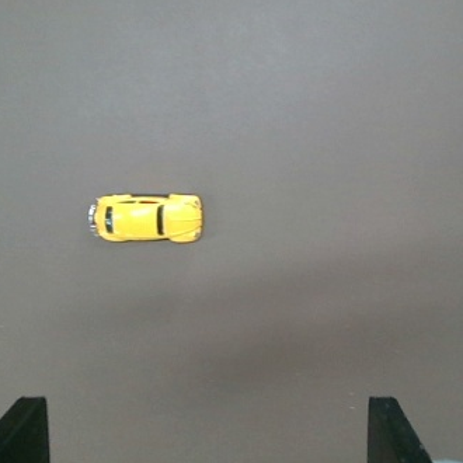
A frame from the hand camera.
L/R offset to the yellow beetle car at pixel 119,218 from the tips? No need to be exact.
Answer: 11 centimeters left
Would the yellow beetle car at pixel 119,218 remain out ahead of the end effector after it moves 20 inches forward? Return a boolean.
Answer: False
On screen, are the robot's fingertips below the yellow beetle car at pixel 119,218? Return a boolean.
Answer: True
